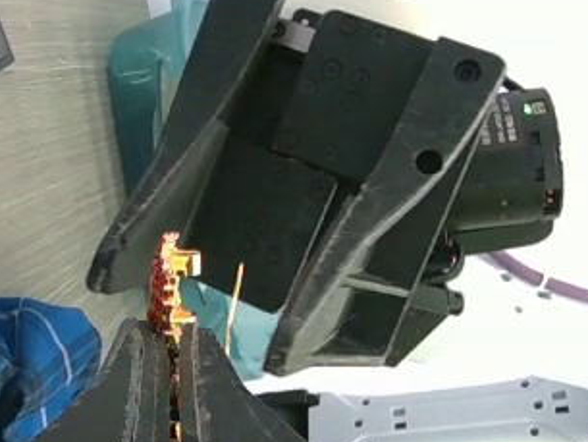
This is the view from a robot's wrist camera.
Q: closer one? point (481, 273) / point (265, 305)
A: point (265, 305)
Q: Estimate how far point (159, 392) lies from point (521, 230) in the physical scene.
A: roughly 10.7in
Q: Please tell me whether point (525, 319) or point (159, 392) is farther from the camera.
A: point (525, 319)
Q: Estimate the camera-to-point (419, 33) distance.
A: roughly 10.5in
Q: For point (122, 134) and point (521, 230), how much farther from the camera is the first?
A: roughly 12.3in
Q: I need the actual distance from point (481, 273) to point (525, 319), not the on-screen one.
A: roughly 1.3in
